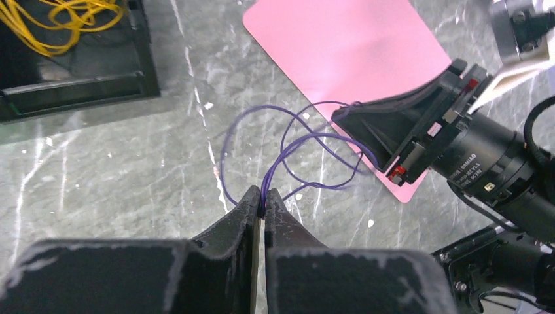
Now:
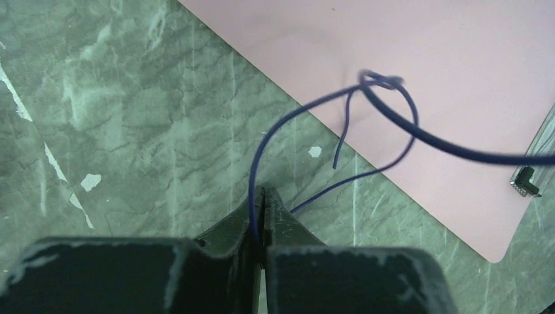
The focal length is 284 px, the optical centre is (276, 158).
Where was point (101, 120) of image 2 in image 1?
[218, 81]
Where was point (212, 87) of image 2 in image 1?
[264, 77]
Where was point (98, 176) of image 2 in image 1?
[212, 104]
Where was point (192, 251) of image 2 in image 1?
on the gripper
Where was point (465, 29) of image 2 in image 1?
[387, 73]
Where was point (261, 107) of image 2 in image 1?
[284, 90]
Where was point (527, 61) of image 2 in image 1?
hidden
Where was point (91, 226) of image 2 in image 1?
[205, 124]
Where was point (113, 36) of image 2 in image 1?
[229, 49]
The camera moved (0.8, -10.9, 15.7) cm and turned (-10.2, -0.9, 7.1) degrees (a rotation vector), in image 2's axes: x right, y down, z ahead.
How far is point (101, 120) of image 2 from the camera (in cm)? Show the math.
Match in image 1: (218, 81)
Lens distortion: small
Corrected for the turn = (218, 81) rotated by (10.2, 0.9, -7.1) degrees = (206, 32)
Shift in x = 206 - 101 = 105 px
Pixels from centre = 206 - 276 = -70 px
Depth = (focal length * move right - pixels from centre * move ahead) / shift = (284 * 0.8 - (-70) * 15.7) / 105 = (227.2 - (-1099)) / 105 = 1326.2 / 105 = 12.6 cm
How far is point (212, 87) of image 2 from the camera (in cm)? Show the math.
Match in image 1: (264, 77)
Lens distortion: small
Corrected for the turn = (264, 77) rotated by (10.2, 0.9, -7.1) degrees = (254, 21)
Shift in y = 21 - 87 = -66 px
Pixels from centre = 21 - 158 = -137 px
Depth = (focal length * move down - pixels from centre * move ahead) / shift = (284 * (-10.9) - (-137) * 15.7) / (-66) = (-3095.6 - (-2150.9)) / (-66) = -944.7 / (-66) = 14.3 cm
